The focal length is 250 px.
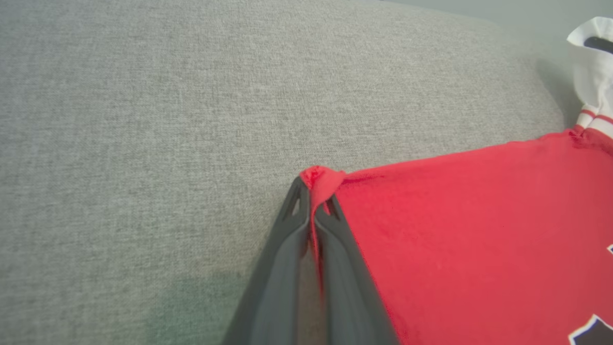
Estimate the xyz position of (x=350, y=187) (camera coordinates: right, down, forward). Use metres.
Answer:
(0.023, 0.008, 0.130)

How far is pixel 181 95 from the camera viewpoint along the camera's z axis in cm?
12.4

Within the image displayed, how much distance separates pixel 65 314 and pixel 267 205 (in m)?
0.081

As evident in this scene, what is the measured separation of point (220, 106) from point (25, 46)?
10.1 centimetres

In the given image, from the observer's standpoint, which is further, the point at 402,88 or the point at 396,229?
the point at 402,88

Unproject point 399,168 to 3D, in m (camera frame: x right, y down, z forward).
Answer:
(0.052, -0.002, 0.140)

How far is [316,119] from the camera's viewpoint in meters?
0.139

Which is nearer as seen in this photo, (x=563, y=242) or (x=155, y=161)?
(x=155, y=161)

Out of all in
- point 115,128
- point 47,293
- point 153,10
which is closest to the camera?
point 47,293

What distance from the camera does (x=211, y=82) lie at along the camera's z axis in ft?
0.432

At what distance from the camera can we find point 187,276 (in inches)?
3.74

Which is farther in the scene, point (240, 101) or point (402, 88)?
point (402, 88)

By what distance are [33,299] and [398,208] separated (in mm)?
153

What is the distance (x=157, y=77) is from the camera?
0.125 m

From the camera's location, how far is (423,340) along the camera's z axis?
4.20 inches

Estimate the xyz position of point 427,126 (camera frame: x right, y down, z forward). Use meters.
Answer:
(0.075, -0.028, 0.156)

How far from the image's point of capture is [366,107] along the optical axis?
152 mm

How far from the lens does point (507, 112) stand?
18.3cm

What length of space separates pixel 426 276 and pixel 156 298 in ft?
0.376

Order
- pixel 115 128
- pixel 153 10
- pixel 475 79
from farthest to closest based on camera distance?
pixel 475 79 → pixel 153 10 → pixel 115 128

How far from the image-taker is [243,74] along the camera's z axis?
13.9 centimetres

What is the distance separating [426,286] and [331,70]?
0.130 metres

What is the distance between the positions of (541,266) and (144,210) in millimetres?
202
